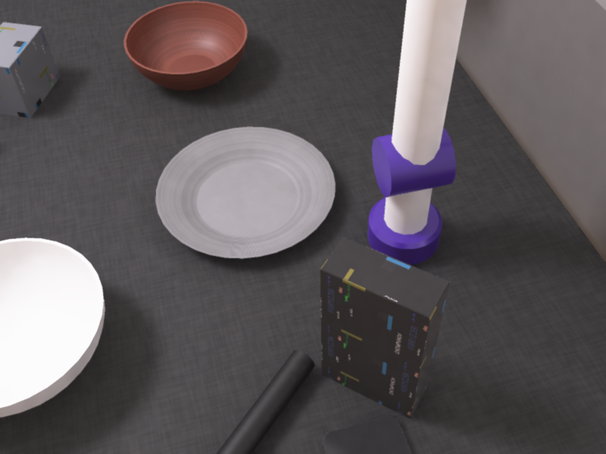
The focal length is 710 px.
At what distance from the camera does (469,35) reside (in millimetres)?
979

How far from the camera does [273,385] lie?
2.119ft

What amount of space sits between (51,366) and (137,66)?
0.407 m

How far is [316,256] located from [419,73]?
26.0 centimetres

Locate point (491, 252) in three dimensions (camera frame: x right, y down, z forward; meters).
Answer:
(0.204, 0.027, 0.768)

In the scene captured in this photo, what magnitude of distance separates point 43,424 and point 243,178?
0.348 meters

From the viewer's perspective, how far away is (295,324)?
71.6 cm

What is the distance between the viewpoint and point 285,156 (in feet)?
2.813

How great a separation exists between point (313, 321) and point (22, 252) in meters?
0.303

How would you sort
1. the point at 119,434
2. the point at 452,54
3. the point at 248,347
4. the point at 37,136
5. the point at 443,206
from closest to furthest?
the point at 452,54 < the point at 119,434 < the point at 248,347 < the point at 443,206 < the point at 37,136

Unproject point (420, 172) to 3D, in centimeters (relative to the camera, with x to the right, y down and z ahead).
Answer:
(11.0, -5.1, 66.5)

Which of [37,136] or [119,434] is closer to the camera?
[119,434]

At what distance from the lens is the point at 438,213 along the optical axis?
2.500 feet

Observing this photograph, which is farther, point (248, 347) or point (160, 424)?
point (248, 347)

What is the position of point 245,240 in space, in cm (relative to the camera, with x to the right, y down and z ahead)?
(-6.2, 1.5, 77.8)

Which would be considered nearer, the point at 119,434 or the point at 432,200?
the point at 119,434

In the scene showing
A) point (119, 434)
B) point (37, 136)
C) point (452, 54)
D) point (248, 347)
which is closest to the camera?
point (452, 54)

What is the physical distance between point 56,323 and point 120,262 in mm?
94

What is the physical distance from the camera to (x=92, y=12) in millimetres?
1087

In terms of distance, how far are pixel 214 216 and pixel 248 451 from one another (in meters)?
0.288

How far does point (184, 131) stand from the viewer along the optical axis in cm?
90.7

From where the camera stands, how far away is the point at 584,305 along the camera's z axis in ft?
2.366

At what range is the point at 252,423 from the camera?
622 millimetres
